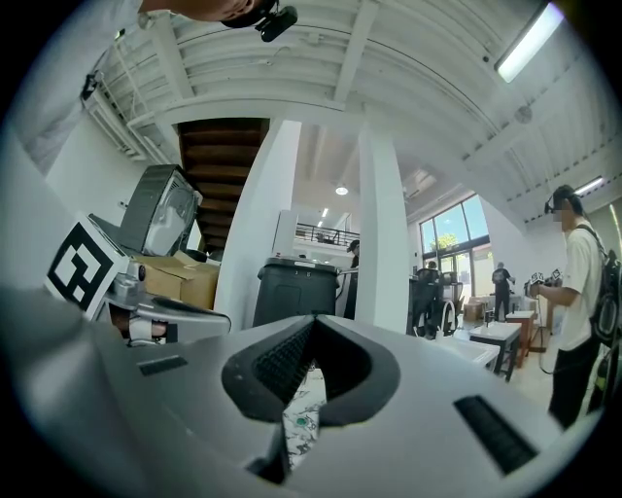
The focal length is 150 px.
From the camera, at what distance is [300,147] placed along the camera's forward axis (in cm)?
404.5

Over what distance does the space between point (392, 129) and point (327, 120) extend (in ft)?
2.228

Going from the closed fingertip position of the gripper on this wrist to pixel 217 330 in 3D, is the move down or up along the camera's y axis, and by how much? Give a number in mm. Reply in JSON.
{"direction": "down", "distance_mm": 40}

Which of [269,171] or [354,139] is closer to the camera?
[269,171]

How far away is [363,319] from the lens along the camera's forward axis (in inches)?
28.52

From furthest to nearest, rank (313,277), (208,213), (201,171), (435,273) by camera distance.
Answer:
(208,213) > (201,171) > (435,273) > (313,277)

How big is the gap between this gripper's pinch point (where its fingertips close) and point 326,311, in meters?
0.907

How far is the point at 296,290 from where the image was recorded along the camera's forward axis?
2.972 feet

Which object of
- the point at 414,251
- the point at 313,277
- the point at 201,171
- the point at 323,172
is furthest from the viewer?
the point at 414,251

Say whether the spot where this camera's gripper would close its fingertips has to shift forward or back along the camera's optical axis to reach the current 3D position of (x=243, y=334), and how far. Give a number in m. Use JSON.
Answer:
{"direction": "back", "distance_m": 0.038}

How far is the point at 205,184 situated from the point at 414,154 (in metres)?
2.852

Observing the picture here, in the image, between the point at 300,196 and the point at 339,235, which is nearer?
the point at 300,196

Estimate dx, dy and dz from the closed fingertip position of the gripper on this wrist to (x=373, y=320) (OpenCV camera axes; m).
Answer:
(0.286, 0.319, 0.526)

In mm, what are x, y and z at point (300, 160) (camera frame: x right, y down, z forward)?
(-501, -2800, 4533)

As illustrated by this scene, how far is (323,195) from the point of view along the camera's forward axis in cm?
590.3

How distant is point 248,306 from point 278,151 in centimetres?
148.2

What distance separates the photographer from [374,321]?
62.7 centimetres

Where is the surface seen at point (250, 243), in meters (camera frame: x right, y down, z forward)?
(-0.479, 0.002, 1.020)

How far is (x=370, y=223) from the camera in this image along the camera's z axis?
84.6cm

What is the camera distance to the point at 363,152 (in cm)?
107.7

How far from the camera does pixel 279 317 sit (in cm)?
83.8

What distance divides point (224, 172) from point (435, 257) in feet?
23.199

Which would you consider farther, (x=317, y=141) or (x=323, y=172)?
(x=323, y=172)

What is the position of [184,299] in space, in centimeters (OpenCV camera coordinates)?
(-61.3, 26.1, 52.4)

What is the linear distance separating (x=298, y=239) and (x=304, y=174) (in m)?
2.592

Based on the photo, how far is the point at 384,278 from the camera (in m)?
0.686

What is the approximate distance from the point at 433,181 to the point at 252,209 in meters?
5.901
